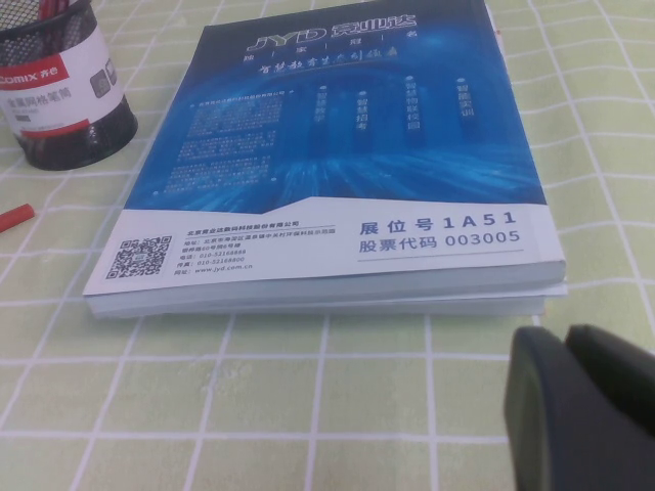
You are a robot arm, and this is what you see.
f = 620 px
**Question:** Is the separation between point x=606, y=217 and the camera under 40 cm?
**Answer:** yes

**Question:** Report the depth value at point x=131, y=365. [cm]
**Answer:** 27.9 cm.

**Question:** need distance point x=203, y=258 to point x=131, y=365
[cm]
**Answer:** Straight line: 5.8 cm.

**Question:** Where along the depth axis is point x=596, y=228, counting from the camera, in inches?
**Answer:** Approximately 11.6 in.

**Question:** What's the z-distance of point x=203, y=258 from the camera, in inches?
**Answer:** Estimated at 11.0 in.

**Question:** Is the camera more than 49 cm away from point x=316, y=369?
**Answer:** no

